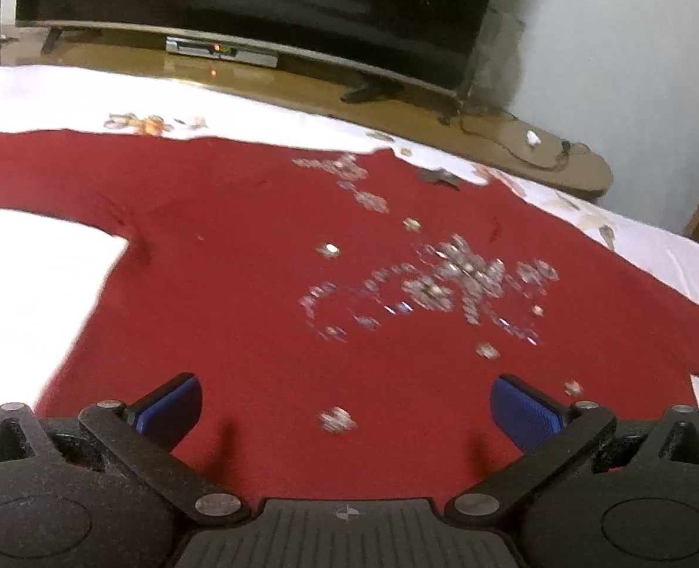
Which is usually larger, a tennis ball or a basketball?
A basketball is larger than a tennis ball.
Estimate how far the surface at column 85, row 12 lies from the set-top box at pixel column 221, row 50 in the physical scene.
around 39.3 cm
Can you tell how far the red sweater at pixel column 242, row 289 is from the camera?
around 27.0 cm
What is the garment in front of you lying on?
It is spread out on a white cloth with a floral design.
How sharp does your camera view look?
Somewhat soft and grainy
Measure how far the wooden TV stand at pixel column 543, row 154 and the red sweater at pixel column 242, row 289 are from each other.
around 90.3 cm
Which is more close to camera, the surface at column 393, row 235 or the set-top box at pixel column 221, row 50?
the surface at column 393, row 235
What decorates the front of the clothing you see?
Shiny beads and gem-like pieces form a flowery design on it.
